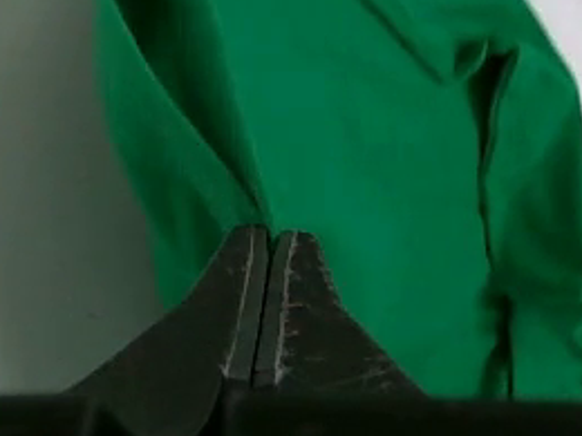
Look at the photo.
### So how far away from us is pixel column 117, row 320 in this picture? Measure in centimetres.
~30.8 cm

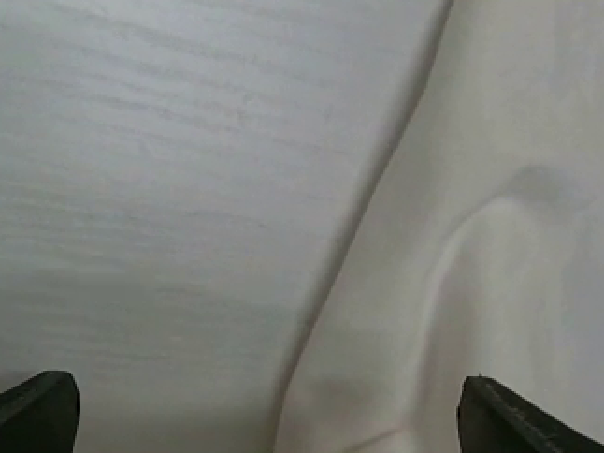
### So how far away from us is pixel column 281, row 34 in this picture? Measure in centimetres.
~17.0 cm

